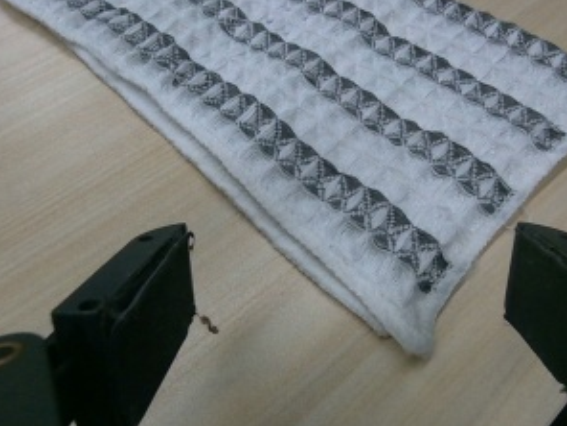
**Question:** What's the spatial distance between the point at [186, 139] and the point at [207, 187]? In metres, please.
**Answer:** 0.024m

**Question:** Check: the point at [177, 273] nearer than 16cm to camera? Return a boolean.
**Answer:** True

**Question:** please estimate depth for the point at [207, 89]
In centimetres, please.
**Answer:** 16.9cm

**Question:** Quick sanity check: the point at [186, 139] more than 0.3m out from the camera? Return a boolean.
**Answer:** False

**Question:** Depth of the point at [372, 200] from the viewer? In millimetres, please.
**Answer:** 140mm

